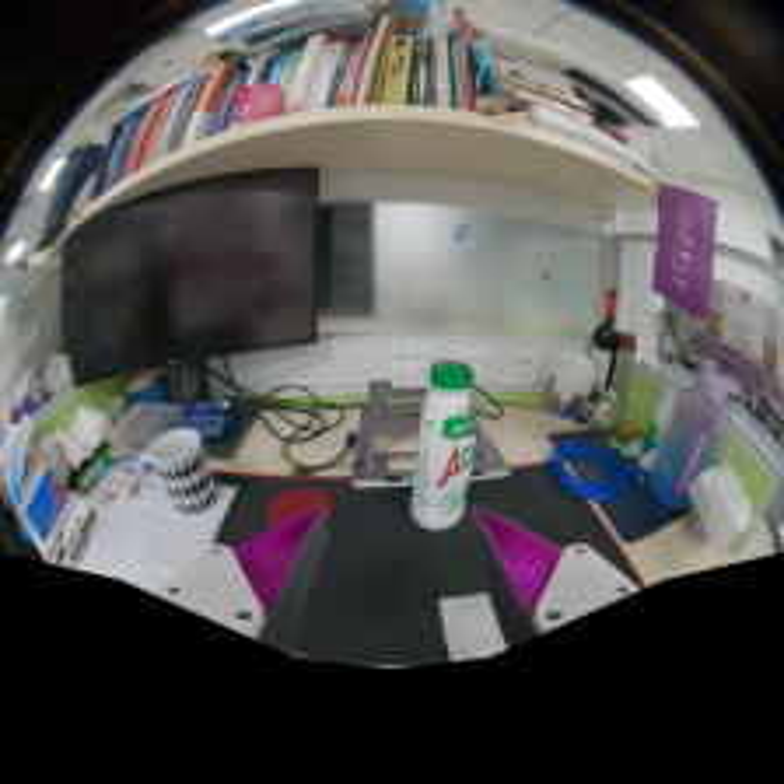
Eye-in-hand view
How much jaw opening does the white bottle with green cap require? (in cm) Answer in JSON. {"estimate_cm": 5.6}
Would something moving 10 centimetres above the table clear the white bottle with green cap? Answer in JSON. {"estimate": false}
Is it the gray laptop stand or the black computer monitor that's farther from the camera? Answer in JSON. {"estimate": "gray laptop stand"}
